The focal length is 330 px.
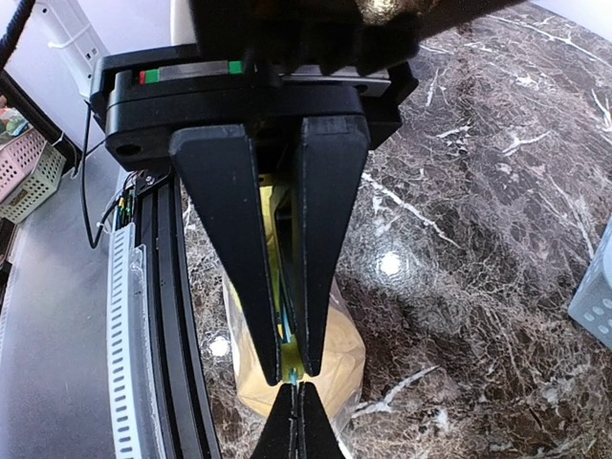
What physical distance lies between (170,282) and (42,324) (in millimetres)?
276

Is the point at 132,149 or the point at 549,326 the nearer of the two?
the point at 132,149

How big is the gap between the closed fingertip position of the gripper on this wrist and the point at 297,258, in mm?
44

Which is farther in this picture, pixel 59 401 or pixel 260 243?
pixel 59 401

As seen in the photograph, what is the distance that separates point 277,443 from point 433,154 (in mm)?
303

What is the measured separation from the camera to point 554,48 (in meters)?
0.32

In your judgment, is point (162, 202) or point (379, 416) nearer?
point (379, 416)

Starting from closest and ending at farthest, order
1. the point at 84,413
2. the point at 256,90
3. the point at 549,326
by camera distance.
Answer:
the point at 256,90, the point at 549,326, the point at 84,413

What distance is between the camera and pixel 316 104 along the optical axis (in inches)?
3.26

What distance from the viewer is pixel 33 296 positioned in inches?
17.06

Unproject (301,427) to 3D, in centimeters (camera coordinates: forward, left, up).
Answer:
(6.9, -0.1, -4.8)

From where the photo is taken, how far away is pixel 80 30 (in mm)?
278

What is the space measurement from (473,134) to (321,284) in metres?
0.29

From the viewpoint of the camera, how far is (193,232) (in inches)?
14.27

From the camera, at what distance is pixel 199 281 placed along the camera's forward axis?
32.0cm

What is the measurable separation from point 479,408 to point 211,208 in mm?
214

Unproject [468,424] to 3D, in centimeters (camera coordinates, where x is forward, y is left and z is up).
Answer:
(17.2, -11.4, -13.0)

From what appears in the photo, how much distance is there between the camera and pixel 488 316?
0.21 metres

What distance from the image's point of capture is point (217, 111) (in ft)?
0.25

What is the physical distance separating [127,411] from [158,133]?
307mm

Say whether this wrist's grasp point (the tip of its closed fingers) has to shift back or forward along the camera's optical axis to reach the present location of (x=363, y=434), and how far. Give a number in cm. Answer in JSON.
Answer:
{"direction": "forward", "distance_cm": 10.1}

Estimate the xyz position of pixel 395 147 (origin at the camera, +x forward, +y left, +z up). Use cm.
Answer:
(32.3, -10.2, 8.6)

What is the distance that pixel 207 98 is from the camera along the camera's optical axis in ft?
0.25

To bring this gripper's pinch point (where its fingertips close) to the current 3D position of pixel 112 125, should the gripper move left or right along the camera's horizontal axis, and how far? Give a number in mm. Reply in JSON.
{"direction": "left", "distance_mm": 47}

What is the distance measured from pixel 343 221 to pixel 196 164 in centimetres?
4.2

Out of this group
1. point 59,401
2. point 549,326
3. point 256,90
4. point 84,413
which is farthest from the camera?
point 59,401

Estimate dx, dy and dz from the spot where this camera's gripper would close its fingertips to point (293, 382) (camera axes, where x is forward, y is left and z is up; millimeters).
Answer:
(6, 2, 2)
